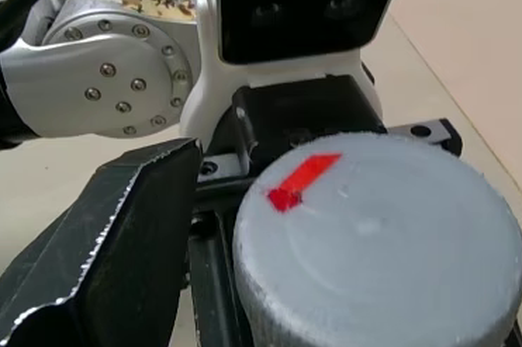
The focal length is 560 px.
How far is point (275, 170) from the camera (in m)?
0.10
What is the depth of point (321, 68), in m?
0.14
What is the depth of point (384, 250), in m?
0.08
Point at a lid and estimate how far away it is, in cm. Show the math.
Location: (379, 259)
Edges: (235, 229), (520, 301)
Span in pixels = √((520 − 235)² + (301 − 229)²) = 294 px
Physical span ≈ 4.3 cm
Distance from the camera = focal length × physical span ÷ span in pixels = 560 × 4.3 ÷ 294 = 8.2 cm
